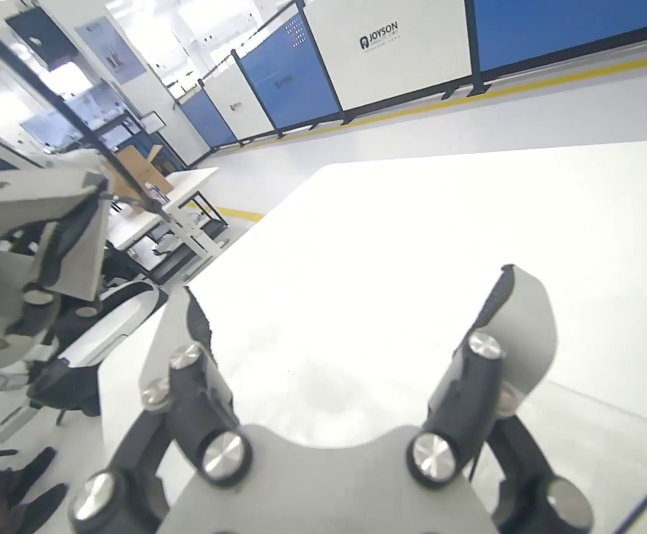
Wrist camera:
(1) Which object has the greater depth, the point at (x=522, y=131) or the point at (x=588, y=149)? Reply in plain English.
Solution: In terms of distance to the camera, between the point at (x=522, y=131) and the point at (x=588, y=149) the larger belongs to the point at (x=522, y=131).
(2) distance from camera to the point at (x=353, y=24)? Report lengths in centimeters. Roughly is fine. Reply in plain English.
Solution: Seen from the camera, the point at (x=353, y=24) lies at a depth of 218cm.
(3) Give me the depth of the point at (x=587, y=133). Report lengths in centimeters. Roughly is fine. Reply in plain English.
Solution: As far as I can tell, the point at (x=587, y=133) is 119cm from the camera.
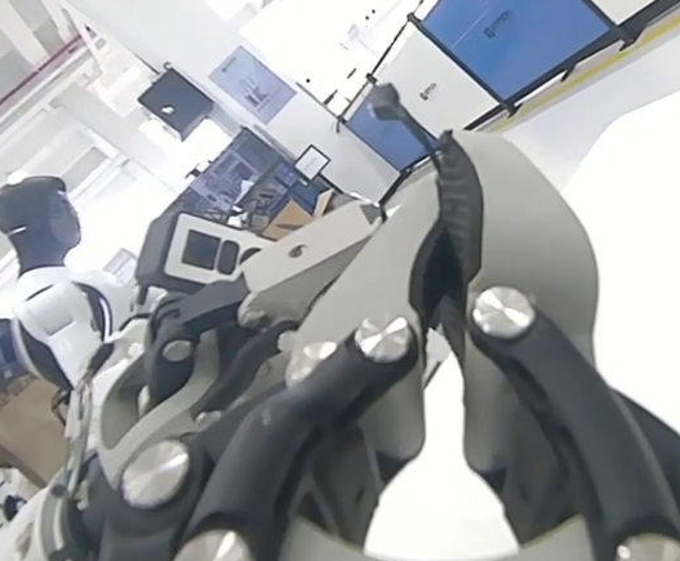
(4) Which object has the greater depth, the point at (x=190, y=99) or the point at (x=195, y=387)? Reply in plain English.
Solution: In terms of distance to the camera, between the point at (x=190, y=99) and the point at (x=195, y=387) the larger belongs to the point at (x=190, y=99).
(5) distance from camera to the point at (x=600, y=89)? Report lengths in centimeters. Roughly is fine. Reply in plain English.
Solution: Seen from the camera, the point at (x=600, y=89) lies at a depth of 259cm.
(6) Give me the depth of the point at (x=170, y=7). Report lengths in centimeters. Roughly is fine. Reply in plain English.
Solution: As far as I can tell, the point at (x=170, y=7) is 480cm from the camera.
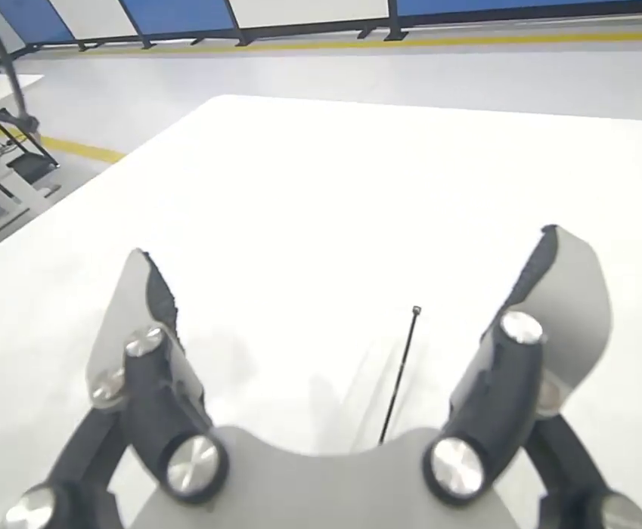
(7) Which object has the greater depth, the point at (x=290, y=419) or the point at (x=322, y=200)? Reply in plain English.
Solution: In terms of distance to the camera, between the point at (x=290, y=419) and the point at (x=322, y=200) the larger belongs to the point at (x=322, y=200).
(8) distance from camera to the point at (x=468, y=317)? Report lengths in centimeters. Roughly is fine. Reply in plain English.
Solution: Seen from the camera, the point at (x=468, y=317) lies at a depth of 24cm.
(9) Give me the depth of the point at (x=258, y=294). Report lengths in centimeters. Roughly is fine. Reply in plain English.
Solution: As far as I can tell, the point at (x=258, y=294) is 30cm from the camera.
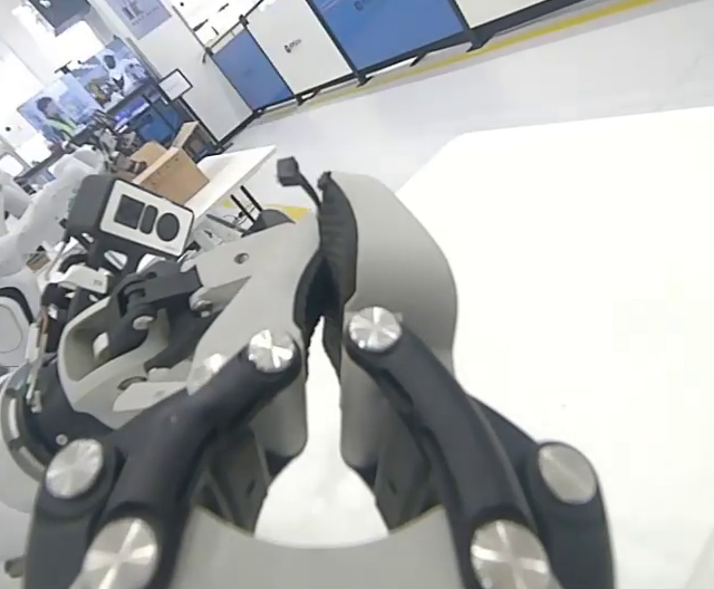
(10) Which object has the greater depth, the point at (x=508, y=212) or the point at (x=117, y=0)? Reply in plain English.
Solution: In terms of distance to the camera, between the point at (x=508, y=212) and the point at (x=117, y=0) the larger belongs to the point at (x=117, y=0).
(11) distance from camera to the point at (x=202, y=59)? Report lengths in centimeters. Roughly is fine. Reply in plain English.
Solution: Seen from the camera, the point at (x=202, y=59) lies at a depth of 440cm.
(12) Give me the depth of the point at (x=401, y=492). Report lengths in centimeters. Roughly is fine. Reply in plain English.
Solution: As far as I can tell, the point at (x=401, y=492) is 9cm from the camera.
